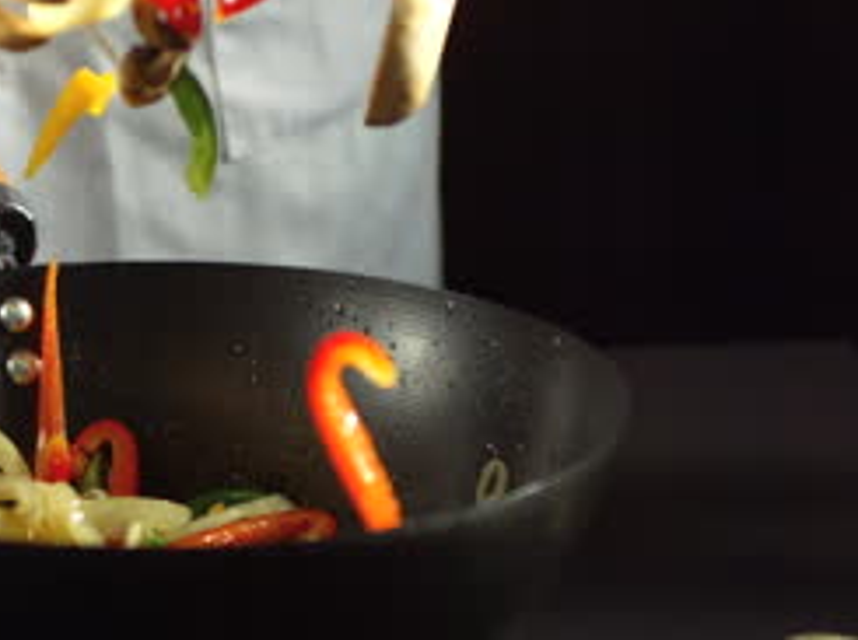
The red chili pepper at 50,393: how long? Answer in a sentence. The true length of the red chili pepper at 50,393, not its pixel size, is 7.2 centimeters.
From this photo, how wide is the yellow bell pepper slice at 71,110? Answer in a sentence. The real-world width of the yellow bell pepper slice at 71,110 is close to 1.3 centimeters.
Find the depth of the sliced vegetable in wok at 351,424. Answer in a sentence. From the lens, the sliced vegetable in wok at 351,424 is about 99.1 centimeters away.
